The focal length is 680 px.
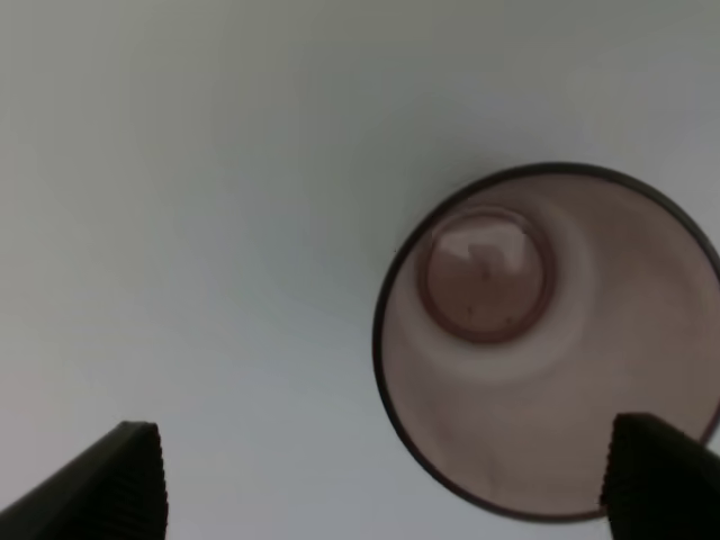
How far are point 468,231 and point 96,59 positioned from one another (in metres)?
0.115

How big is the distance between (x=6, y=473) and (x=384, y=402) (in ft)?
0.375

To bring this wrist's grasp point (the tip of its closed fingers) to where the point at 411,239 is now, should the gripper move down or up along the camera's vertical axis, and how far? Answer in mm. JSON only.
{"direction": "up", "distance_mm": 40}

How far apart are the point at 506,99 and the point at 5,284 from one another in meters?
0.151

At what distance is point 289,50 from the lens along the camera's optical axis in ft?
0.615

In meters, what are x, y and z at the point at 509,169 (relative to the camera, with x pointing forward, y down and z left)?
(0.189, -0.029, -0.040)

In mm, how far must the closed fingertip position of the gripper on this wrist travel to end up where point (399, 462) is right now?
79

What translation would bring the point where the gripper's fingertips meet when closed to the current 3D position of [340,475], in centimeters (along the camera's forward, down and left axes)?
(7.6, 2.9, 1.1)

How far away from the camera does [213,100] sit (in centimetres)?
19.0

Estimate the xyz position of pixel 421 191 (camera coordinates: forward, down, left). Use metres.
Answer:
(0.190, -0.023, -0.015)

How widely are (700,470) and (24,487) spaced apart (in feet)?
0.610

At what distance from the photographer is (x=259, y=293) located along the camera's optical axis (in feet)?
0.639

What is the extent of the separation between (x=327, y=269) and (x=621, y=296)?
0.082 metres

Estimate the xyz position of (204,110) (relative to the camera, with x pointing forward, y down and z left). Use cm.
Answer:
(19.0, -4.5, 4.5)

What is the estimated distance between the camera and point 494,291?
0.205m

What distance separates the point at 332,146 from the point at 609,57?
3.08 inches

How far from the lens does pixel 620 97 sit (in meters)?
0.186

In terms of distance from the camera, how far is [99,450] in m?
0.106

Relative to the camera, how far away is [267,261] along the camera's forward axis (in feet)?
0.635

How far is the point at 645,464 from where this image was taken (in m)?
0.107

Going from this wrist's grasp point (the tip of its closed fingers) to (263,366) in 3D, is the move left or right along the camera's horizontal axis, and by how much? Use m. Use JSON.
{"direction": "left", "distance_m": 0.033}

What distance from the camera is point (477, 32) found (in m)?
0.186
